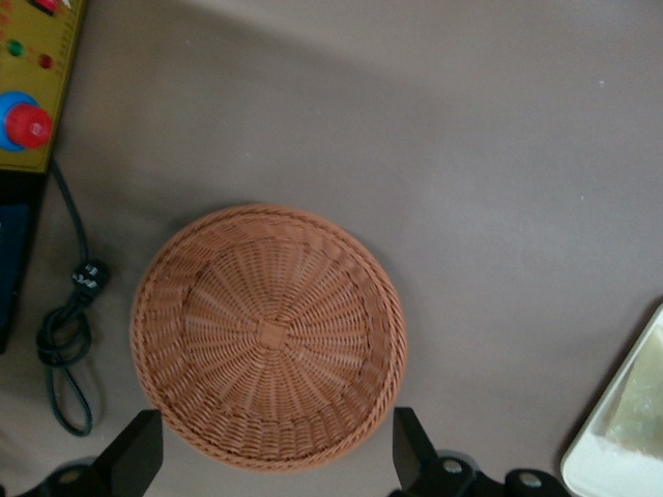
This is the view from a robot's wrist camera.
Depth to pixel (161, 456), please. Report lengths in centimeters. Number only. 14
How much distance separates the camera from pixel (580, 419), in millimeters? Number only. 468
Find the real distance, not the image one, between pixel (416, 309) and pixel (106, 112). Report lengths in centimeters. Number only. 42
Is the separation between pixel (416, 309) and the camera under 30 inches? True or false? True.
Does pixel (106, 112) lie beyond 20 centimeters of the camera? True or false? True.
